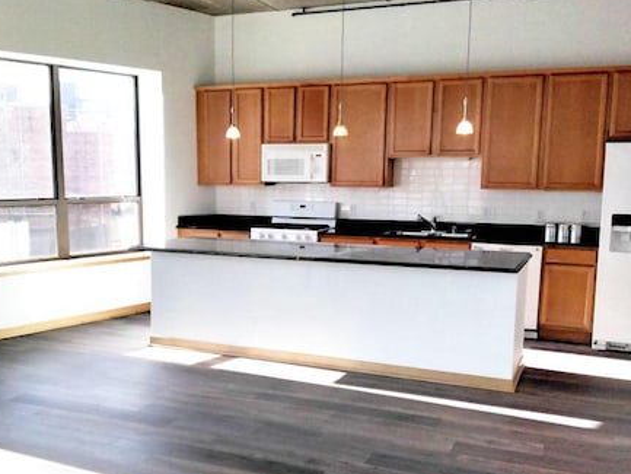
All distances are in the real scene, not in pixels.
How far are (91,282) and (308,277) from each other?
103 inches

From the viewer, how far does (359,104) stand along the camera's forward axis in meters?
7.37

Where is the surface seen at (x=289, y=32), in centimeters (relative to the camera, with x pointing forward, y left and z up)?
(804, 30, 225)

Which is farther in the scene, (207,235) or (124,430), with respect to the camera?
(207,235)

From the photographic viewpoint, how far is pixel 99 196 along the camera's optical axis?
24.2 ft

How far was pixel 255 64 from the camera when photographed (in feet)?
27.0

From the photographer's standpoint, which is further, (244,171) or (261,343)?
(244,171)

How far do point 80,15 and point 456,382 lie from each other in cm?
472

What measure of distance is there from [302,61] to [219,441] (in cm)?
511

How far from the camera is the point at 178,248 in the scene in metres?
5.98

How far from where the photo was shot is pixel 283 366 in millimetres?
5519

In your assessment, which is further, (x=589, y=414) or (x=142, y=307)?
(x=142, y=307)

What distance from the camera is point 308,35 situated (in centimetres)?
796

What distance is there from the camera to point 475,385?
5.07 m

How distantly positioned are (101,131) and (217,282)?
2.58 m

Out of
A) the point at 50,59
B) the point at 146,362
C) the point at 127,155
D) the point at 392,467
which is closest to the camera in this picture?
the point at 392,467

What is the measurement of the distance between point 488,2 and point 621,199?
2.41 metres

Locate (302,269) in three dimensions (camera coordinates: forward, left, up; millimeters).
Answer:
(5543, 105, -249)

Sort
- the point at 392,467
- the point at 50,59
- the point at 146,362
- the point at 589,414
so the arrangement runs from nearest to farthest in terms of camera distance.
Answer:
the point at 392,467 → the point at 589,414 → the point at 146,362 → the point at 50,59

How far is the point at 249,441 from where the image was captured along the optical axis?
12.9 feet

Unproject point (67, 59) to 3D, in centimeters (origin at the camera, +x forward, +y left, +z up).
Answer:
(660, 231, 165)

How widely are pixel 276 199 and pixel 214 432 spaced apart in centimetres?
439

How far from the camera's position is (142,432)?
4009 mm
